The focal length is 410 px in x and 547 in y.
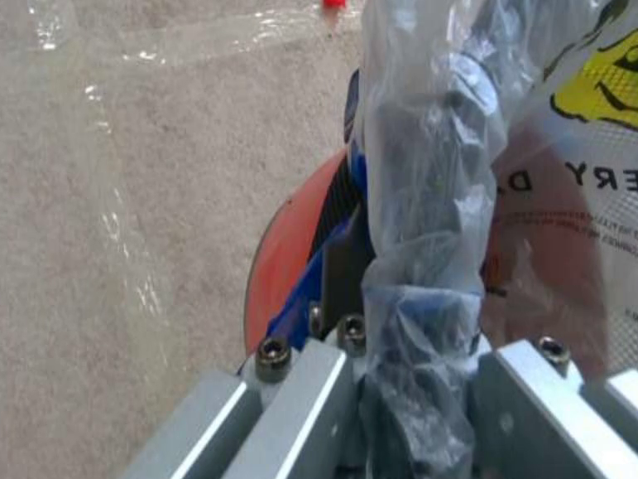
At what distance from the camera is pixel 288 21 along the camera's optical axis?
621 millimetres

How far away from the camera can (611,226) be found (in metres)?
0.183

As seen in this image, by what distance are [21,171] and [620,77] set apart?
511mm

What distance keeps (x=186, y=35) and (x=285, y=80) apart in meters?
0.141

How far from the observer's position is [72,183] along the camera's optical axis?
0.454 m

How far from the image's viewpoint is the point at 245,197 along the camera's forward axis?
540mm

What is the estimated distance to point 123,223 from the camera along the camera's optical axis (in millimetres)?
470

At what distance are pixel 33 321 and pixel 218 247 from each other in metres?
0.192

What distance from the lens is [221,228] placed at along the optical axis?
0.518 meters

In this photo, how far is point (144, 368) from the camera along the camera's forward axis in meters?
0.454

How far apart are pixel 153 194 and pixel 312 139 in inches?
8.99

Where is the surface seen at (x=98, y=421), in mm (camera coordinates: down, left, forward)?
(138, 223, 427)

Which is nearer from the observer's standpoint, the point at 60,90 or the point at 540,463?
the point at 540,463

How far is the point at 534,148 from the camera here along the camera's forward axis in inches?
7.66

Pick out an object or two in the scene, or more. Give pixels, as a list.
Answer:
- clear liner (436, 183)

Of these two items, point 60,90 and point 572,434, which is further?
point 60,90

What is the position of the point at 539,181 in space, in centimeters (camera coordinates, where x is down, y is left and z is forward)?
(-2.2, -11.3, 20.0)

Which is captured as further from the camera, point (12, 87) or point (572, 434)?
point (12, 87)
